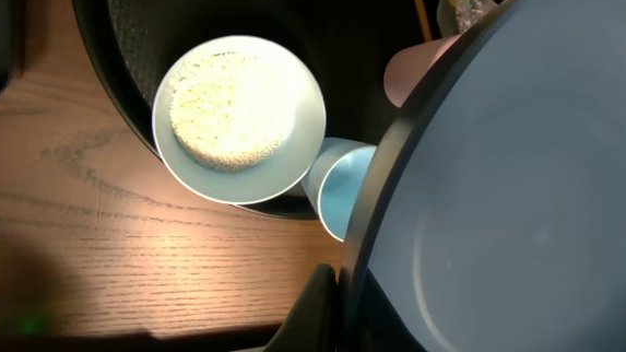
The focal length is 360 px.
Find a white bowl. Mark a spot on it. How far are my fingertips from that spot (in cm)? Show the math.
Where the fingertips would meet: at (339, 281), depth ≈ 9.5 cm
White bowl: at (250, 186), depth ≈ 28.0 cm
Ahead = object depth - fingertip depth = 28.0 - 9.5 = 18.5 cm
Right of the fingertips ≈ -7.2 cm
Down from the fingertips ≈ -1.0 cm
Straight-line distance = sqrt(ahead^2 + right^2 + down^2) = sqrt(18.5^2 + (-7.2)^2 + (-1.0)^2) = 19.9 cm
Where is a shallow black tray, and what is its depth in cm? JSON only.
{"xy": [331, 7], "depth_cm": 30.0}
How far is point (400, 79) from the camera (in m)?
0.305
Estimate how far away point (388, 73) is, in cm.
33.0
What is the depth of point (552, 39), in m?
0.108
